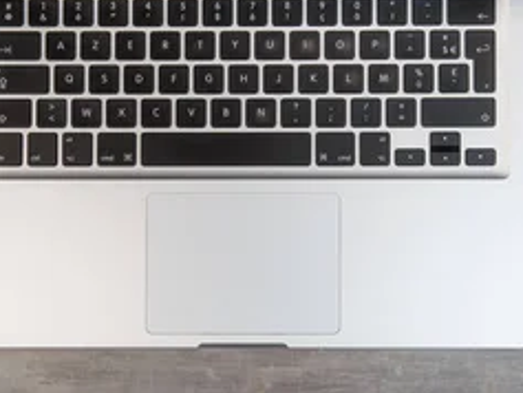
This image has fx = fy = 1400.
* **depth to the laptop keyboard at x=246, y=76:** 0.760 m.
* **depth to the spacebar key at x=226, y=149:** 0.760 m.
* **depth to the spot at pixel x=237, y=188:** 0.762 m.
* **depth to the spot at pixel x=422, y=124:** 0.755 m.
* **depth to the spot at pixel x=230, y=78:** 0.761 m.
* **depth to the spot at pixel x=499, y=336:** 0.757 m.
